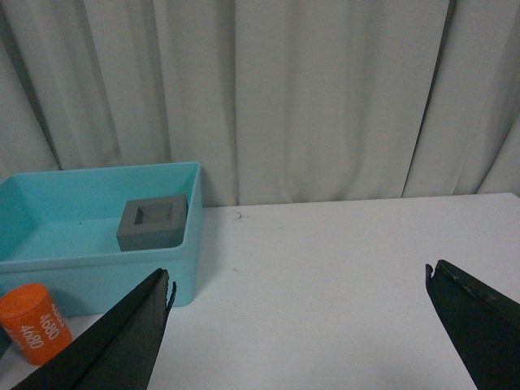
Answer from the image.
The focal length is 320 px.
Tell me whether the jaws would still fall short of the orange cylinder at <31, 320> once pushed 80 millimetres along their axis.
Yes.
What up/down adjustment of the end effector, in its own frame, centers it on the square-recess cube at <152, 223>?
The gripper should go 17.7 centimetres down.
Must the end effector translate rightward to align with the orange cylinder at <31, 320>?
No.
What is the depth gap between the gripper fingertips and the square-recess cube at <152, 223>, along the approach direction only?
28.4 centimetres ahead.
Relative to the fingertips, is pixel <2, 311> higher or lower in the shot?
In the shot, pixel <2, 311> appears lower than the fingertips.
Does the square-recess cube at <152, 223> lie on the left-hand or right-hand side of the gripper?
Should be left.
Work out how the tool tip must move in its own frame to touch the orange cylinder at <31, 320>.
Move 23.9 centimetres left, 19.7 centimetres down and 14.1 centimetres forward.
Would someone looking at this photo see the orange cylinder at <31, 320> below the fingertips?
Yes.
